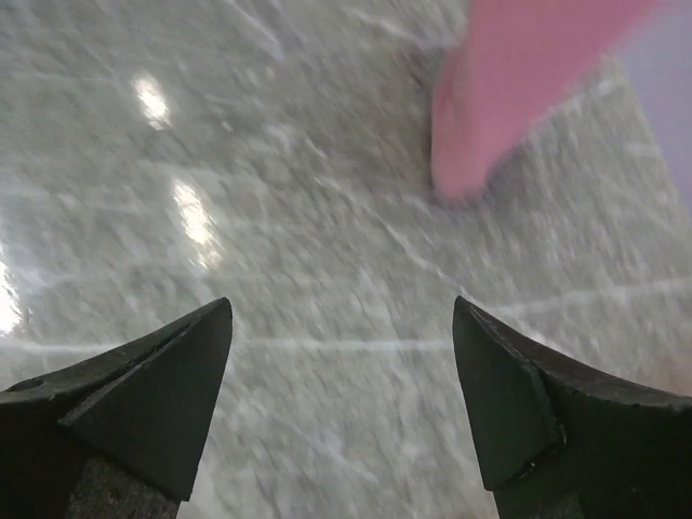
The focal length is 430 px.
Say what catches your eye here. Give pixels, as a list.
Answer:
- pink t-shirt (519, 97)

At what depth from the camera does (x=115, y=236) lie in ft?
0.78

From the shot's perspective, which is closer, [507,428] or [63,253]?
[507,428]

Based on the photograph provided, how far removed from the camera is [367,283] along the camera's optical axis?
0.29 metres

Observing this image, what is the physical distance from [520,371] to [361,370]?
20.0cm

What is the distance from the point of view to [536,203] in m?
0.37

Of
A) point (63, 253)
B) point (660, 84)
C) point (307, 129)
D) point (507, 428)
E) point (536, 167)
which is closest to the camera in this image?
point (507, 428)

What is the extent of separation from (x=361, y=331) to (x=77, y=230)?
177mm

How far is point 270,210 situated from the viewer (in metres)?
0.28

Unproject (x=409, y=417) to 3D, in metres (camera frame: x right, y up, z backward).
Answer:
(0.037, -0.107, -0.284)

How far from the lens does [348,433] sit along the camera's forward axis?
0.27m

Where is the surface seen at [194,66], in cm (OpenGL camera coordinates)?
(-10.5, 12.5, -27.6)

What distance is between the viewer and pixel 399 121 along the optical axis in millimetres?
332

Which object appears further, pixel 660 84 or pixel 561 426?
pixel 660 84

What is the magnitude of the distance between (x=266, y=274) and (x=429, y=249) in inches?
4.87

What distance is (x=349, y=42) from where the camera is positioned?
0.33 m

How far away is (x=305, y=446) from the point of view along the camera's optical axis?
0.25 m

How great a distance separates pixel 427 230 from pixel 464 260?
0.124ft
